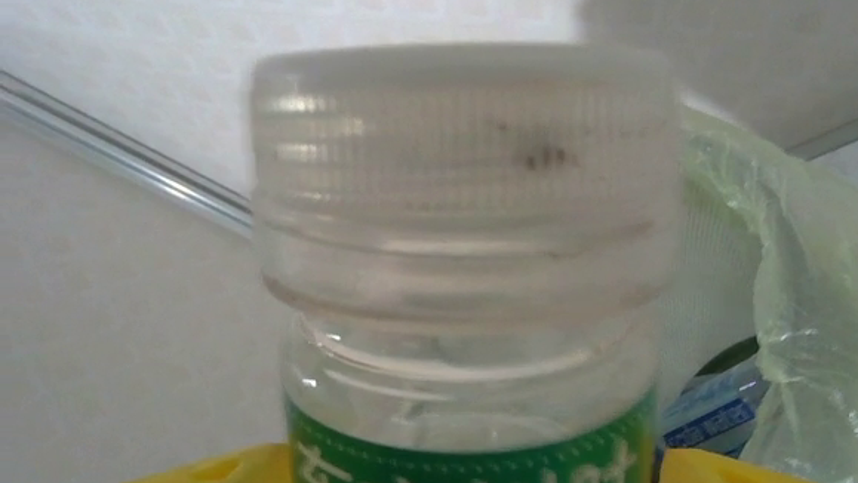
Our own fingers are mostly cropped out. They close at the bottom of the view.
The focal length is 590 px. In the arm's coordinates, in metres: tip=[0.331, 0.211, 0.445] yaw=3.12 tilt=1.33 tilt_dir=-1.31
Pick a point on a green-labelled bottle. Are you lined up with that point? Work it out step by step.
Green-labelled bottle: at (467, 337)
Where the gripper would land if it went straight down: (477, 477)
Offset right in the picture ≈ 0.013 m
Offset up in the picture ≈ 0.013 m
Picture right, in the arm's axes = (cos(yaw), sin(yaw)) = (cos(3.12), sin(3.12)) = (-1.000, 0.022)
Picture up, in the arm's axes = (-sin(yaw), cos(yaw)) = (-0.022, -1.000)
Move = offset right * picture right + offset up * picture up = 0.013 * (-1.000, 0.022) + 0.013 * (-0.022, -1.000) = (-0.013, -0.013) m
Target = tip + move = (0.331, 0.211) + (-0.013, -0.013) = (0.318, 0.198) m
Distance to move = sqrt((-0.013)^2 + (-0.013)^2) = 0.018 m
Lined up (within 0.02 m)? 0.018 < 0.02, so yes
